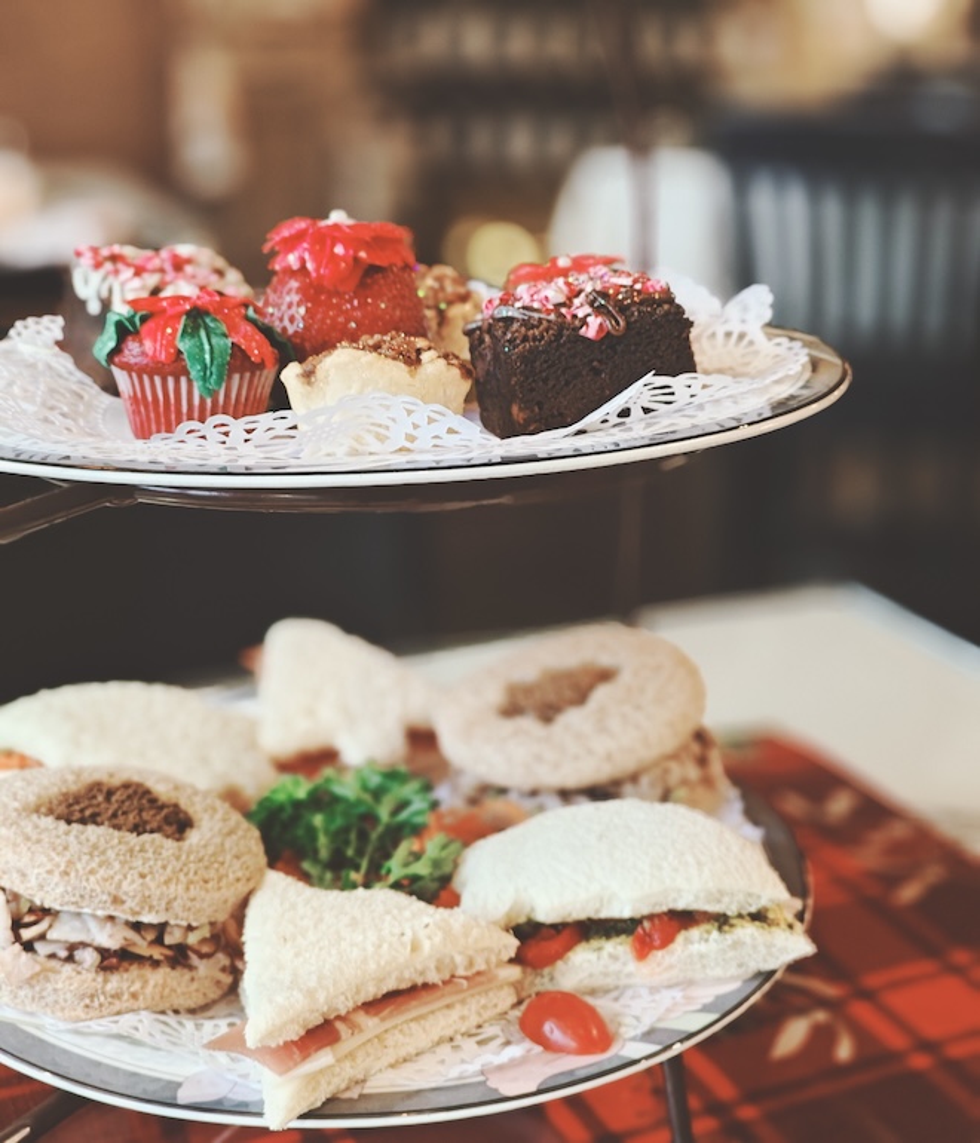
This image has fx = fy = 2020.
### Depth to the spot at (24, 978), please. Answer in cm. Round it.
43

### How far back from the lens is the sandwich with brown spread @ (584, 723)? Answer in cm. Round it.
52

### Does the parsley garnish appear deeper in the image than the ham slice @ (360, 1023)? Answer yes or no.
yes

